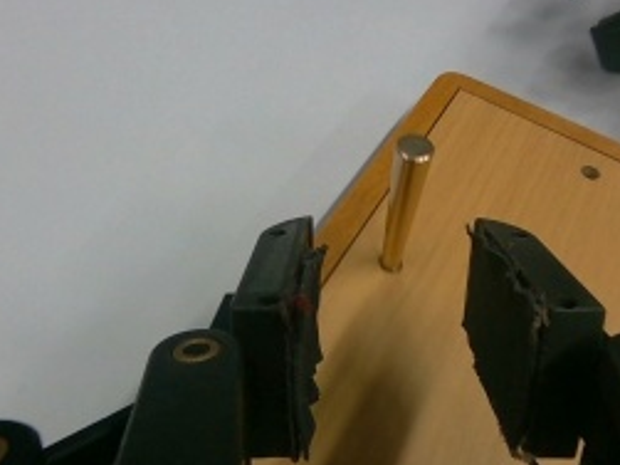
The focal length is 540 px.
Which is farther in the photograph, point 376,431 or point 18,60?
point 18,60

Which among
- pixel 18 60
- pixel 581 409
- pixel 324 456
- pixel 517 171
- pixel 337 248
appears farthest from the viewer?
pixel 18 60

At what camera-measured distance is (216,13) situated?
23.3 centimetres

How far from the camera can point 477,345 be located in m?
0.093

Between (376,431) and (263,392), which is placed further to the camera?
(376,431)

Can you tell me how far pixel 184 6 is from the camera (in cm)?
23.4

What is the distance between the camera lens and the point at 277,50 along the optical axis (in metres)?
0.220

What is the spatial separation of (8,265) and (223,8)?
140mm

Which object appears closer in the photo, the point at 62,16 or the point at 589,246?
the point at 589,246

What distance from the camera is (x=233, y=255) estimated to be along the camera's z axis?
0.162 metres

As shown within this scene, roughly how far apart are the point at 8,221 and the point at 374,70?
142 millimetres

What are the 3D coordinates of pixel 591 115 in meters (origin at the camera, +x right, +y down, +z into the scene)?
(0.116, -0.048, 0.213)

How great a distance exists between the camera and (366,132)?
19.7 centimetres

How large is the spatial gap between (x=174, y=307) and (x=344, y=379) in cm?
5.6

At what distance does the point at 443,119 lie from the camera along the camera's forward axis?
0.172m

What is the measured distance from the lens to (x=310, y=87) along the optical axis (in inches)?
8.24

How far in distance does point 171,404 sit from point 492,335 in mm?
52

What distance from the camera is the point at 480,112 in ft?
0.577

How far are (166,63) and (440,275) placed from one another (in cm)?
13.8

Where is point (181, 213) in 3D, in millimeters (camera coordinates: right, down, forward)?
(-40, -6, 170)

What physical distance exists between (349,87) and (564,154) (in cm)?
8.5

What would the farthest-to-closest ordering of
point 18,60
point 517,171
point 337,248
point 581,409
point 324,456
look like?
point 18,60
point 517,171
point 337,248
point 324,456
point 581,409

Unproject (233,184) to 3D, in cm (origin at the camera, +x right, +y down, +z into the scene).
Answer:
(-2.5, -1.6, 17.8)
